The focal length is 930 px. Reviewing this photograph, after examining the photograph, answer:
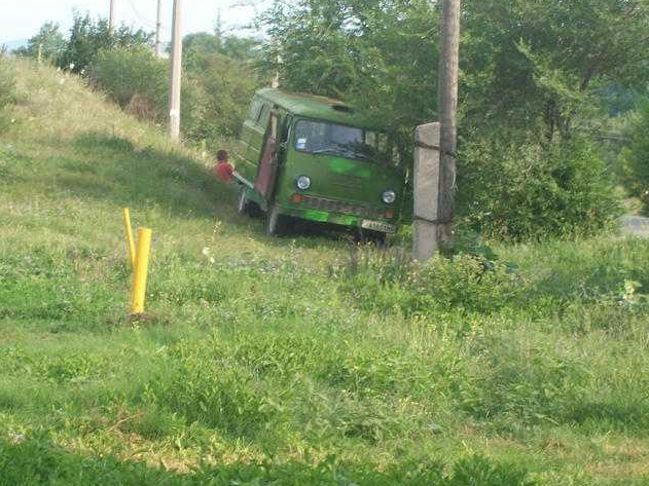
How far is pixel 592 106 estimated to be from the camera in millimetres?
16464

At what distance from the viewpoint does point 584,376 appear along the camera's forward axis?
7.36 metres

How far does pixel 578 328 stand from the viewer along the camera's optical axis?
9.75 m

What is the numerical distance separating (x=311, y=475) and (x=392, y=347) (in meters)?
3.38

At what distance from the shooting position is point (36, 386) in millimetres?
6482

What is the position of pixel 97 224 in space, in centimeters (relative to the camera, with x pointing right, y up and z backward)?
(-376, 31, -1526)

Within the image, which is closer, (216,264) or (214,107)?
(216,264)

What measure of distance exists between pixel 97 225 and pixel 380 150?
572 cm

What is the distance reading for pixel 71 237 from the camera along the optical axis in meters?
13.6

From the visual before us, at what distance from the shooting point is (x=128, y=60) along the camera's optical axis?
3201cm

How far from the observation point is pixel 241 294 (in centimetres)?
1031

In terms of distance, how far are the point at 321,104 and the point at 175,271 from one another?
8.25m

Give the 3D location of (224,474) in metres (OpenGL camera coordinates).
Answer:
(-0.51, -1.18, -4.75)

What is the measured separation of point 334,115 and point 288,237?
2.51m

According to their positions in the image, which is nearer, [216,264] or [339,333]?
[339,333]

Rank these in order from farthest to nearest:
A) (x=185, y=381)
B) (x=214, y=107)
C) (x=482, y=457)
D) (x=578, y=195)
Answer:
(x=214, y=107), (x=578, y=195), (x=185, y=381), (x=482, y=457)

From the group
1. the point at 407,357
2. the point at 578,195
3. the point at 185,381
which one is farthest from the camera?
the point at 578,195

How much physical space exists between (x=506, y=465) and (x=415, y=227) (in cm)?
896

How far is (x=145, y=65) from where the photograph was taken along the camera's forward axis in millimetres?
31921

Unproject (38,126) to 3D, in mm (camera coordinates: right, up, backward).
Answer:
(-7276, 2957, -23370)

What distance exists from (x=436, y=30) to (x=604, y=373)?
10935mm

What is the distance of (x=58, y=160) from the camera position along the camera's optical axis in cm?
2022
